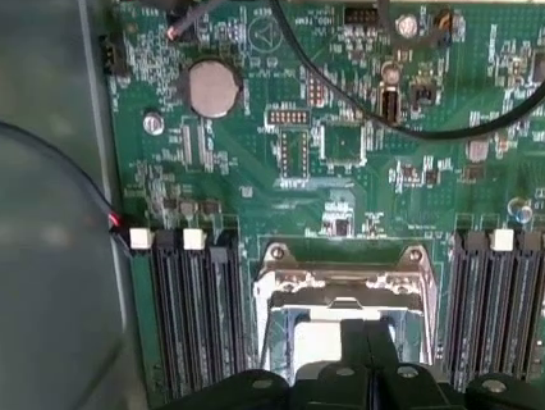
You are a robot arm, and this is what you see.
Which sits further from the lens, the socket @ [346, 265] or pixel [351, 326]? The socket @ [346, 265]
Which sits further from the lens, pixel [209, 221] or pixel [67, 204]? Pixel [209, 221]
I'm wondering how far the socket @ [346, 265] is from pixel [157, 64]. Measure in cm. 10.8 centimetres
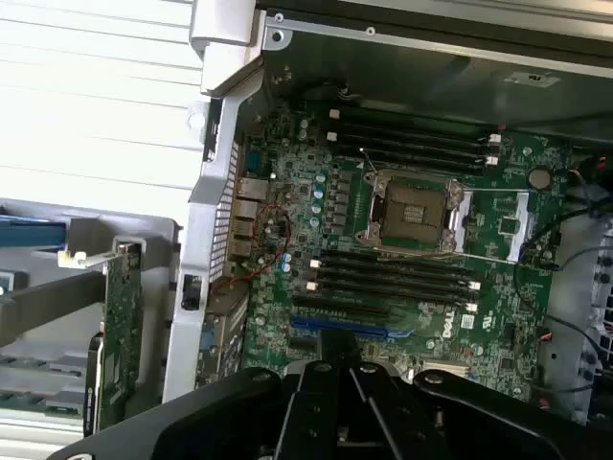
Which sits further from the lens, pixel [460, 68] or pixel [436, 143]? Pixel [436, 143]
I'm wondering how far the green board @ [316, 231] is from pixel [585, 129]. Measure in cm. 25.4 centimetres
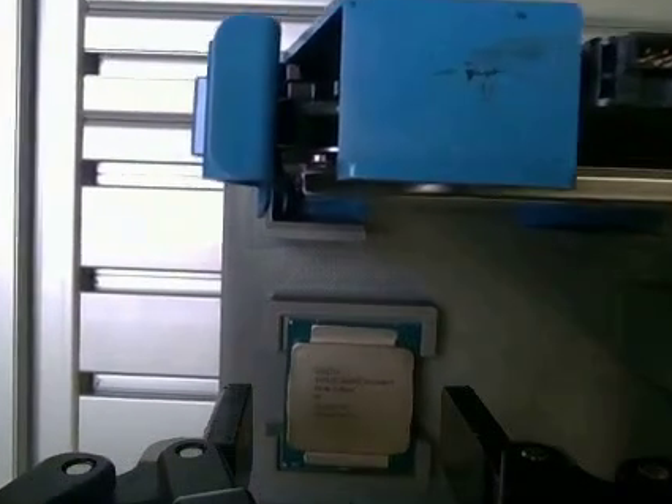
I'm wondering how far the cpu @ [350, 392] is from pixel [396, 496]. Measure in cm. 4.7 centimetres
